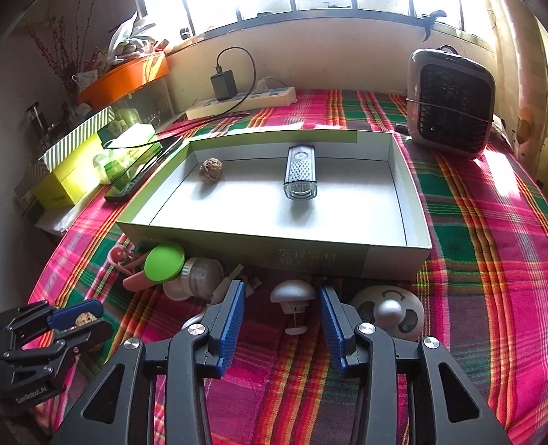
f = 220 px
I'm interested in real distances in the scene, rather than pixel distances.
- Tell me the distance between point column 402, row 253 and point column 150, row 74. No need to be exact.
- 24 inches
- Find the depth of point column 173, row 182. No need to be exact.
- 9 inches
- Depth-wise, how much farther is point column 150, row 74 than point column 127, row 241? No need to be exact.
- 8 inches
